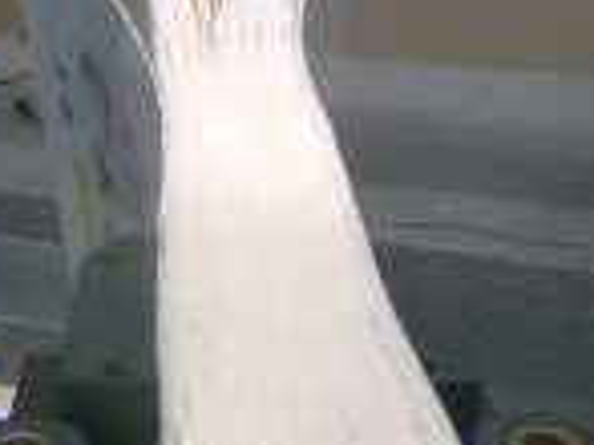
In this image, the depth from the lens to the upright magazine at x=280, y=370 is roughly 3.2 in.
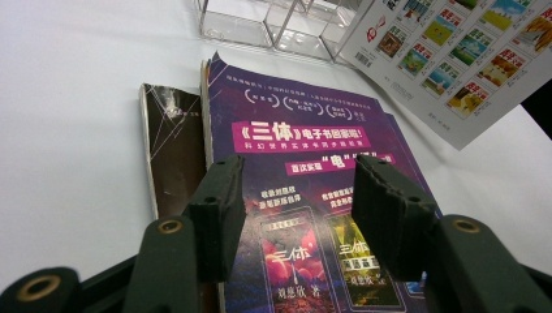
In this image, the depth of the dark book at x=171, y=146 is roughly 7.2 in.
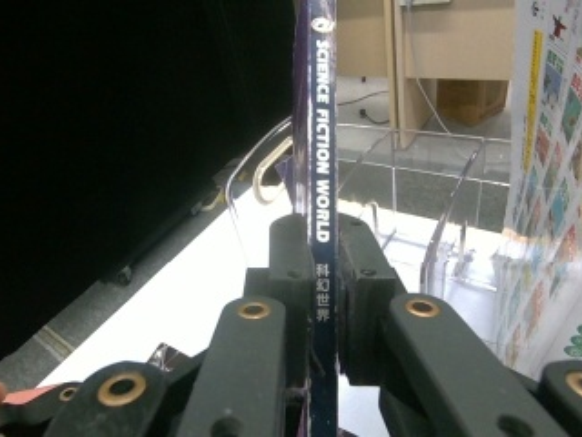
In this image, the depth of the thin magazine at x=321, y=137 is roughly 3.6 in.
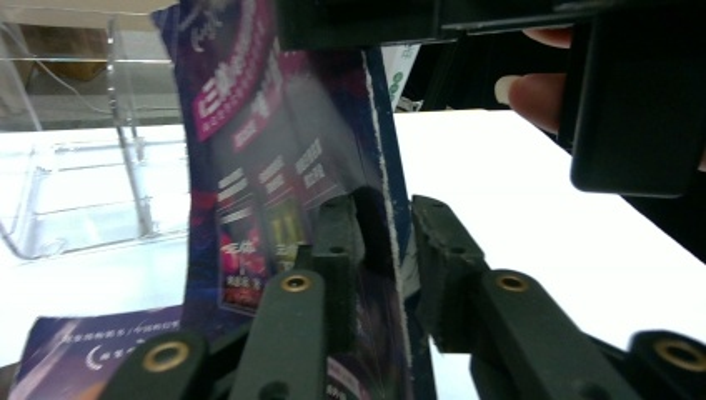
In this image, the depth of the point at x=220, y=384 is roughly 2.4 in.
